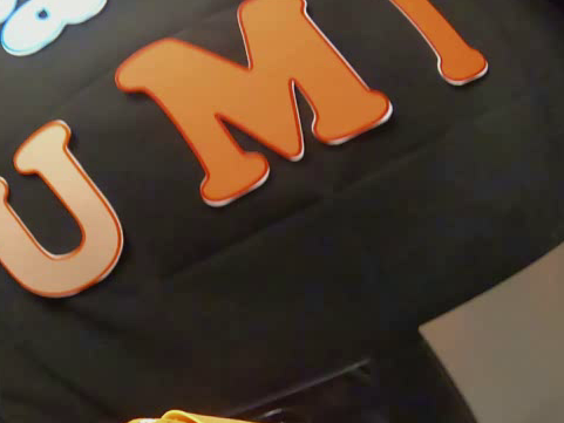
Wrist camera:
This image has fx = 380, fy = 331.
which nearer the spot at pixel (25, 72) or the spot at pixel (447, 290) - the spot at pixel (25, 72)
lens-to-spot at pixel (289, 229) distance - 66 cm
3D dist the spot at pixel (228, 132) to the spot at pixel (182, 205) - 16 cm
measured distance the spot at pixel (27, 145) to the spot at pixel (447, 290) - 85 cm
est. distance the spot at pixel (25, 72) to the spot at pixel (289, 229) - 58 cm
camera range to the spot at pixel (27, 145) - 58 cm
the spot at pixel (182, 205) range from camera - 63 cm
